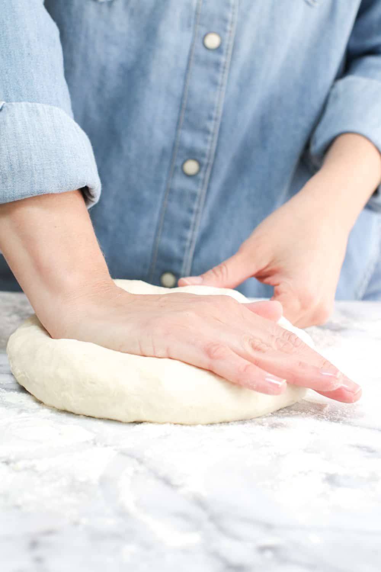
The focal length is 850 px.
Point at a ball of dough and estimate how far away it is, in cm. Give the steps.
Location: (135, 376)
Opposite edges: (9, 362), (301, 396)
Apparent size = √((301 − 9)² + (396 − 362)²) = 294 px
Real size ≈ 17.0 cm
Distance from the camera = focal length × real size ÷ apparent size = 850 × 17.0 ÷ 294 = 49.1 cm
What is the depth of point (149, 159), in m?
0.728
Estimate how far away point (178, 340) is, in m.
0.495
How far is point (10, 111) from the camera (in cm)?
52.8
